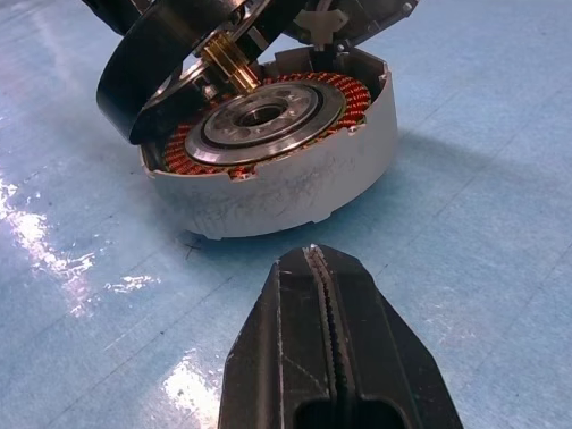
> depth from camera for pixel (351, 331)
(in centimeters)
7.0 centimeters
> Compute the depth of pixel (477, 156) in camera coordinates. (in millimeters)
189 millimeters
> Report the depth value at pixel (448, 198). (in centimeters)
17.3 centimeters
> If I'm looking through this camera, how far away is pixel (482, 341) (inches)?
5.1 inches
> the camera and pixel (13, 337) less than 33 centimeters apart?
yes
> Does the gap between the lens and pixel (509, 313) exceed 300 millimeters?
no
